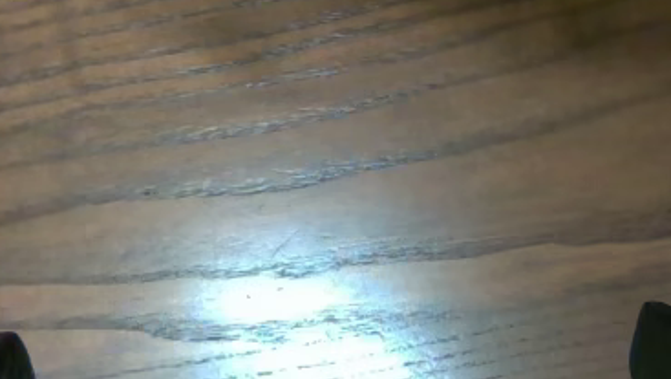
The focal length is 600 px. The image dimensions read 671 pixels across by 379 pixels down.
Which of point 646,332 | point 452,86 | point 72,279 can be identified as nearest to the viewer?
point 646,332

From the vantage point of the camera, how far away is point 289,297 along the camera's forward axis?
0.572ft

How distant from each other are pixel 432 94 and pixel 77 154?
0.327 feet

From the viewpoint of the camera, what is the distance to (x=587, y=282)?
0.169 meters

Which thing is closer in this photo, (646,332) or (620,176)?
(646,332)

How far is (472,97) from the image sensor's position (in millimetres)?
156

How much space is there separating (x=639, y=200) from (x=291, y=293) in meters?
0.099

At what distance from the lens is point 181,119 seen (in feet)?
0.527

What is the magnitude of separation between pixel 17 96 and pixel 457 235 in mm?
129

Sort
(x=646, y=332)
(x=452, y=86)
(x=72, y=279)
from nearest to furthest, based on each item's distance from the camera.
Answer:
(x=646, y=332), (x=452, y=86), (x=72, y=279)

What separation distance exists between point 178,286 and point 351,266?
2.02 inches

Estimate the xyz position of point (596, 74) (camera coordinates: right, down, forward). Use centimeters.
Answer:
(6.7, -3.0, 15.3)

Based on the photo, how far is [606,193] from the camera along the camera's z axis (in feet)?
0.531

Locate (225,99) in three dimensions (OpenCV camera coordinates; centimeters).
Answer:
(-3.0, -2.4, 15.9)

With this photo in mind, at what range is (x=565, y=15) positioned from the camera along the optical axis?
0.490 ft

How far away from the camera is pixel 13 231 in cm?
17.2

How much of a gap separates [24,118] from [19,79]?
0.011 meters

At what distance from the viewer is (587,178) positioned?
0.528 ft

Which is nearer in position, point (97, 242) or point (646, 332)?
point (646, 332)

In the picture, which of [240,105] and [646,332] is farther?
[240,105]

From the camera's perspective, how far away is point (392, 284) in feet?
0.564

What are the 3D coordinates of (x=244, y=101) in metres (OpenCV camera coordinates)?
(-0.025, -0.024, 0.159)
